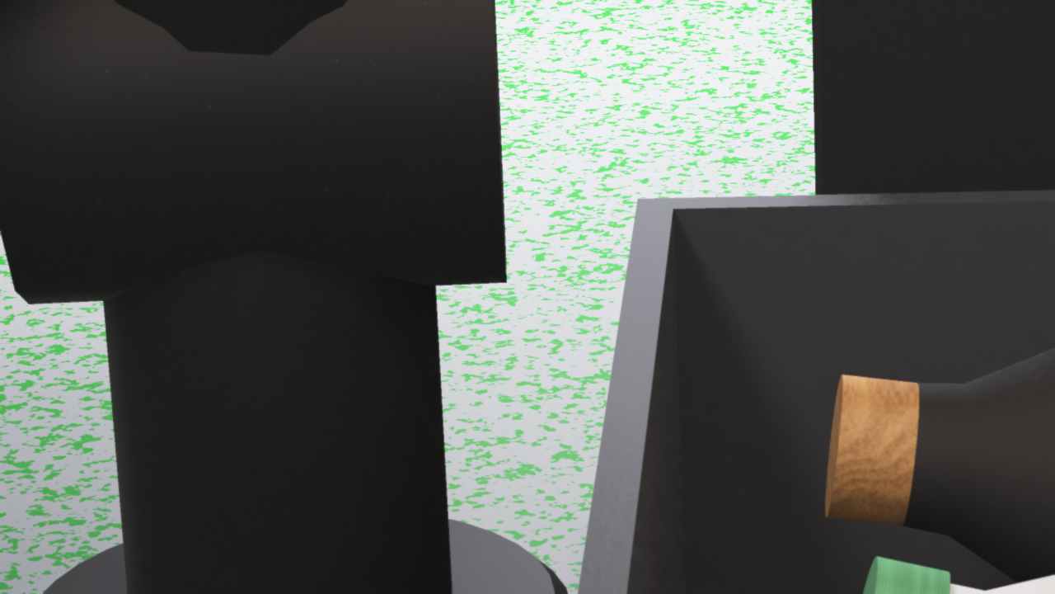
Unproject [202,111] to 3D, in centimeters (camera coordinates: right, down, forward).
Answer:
(-7.2, -4.1, 84.5)

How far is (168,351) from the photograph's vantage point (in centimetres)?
88.3

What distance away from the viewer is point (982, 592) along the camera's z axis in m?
0.674

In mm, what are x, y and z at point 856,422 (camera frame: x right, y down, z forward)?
(68, 26, 785)

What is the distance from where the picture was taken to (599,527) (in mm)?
749

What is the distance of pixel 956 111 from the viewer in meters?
0.997

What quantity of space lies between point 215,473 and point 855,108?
8.22 inches

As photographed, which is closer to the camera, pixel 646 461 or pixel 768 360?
pixel 646 461

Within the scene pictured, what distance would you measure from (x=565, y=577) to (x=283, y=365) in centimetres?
18.4

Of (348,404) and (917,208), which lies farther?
(917,208)

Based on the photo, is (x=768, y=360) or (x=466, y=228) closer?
(x=466, y=228)

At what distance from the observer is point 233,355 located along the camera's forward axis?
0.877 m

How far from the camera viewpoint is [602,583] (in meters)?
0.723

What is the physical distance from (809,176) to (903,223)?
44.0cm

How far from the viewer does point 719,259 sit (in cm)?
95.1

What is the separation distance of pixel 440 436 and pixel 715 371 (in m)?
0.084

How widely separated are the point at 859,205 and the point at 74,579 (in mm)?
217

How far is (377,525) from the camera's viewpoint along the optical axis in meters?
0.898

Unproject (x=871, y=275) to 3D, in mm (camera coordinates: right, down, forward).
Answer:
(86, -5, 949)

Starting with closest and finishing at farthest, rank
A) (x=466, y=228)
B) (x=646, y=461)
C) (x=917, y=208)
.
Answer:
(x=646, y=461)
(x=466, y=228)
(x=917, y=208)

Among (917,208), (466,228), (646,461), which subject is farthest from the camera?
(917,208)

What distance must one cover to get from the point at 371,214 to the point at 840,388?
0.122 m

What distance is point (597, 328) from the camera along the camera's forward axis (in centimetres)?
123.3
